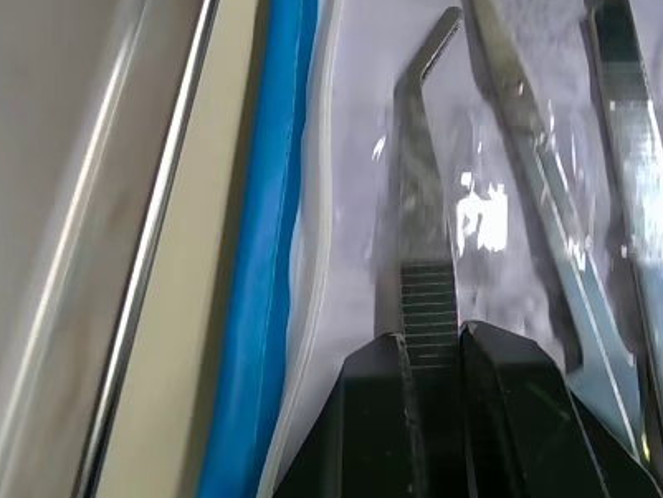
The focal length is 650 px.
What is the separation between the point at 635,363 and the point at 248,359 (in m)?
0.06

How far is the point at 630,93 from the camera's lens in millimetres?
127

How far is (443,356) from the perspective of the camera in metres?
0.10

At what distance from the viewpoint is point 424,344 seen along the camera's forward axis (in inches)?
3.98

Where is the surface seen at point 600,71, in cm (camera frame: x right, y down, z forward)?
(5.5, -3.6, 13.0)

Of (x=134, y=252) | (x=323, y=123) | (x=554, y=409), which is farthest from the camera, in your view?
(x=323, y=123)

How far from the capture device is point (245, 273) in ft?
0.35

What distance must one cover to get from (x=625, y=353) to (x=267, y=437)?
0.195 feet

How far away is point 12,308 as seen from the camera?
125 mm

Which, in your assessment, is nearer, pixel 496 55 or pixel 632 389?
pixel 632 389

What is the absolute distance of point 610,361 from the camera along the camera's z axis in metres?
0.10

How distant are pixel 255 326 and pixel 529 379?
0.152 ft

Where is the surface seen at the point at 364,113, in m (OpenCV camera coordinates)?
(0.007, -0.027, 0.130)

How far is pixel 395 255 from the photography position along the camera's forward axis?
11.3 centimetres

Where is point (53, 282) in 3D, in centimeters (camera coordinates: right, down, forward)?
(-5.2, 0.6, 12.5)

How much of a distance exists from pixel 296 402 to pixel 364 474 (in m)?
0.04

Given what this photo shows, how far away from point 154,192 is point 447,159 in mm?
55

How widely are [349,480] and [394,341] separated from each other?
0.098ft

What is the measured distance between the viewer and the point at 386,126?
127 mm

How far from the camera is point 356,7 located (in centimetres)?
14.4

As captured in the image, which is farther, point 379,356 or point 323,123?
point 323,123

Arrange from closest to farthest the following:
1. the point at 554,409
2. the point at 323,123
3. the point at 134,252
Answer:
1. the point at 554,409
2. the point at 134,252
3. the point at 323,123
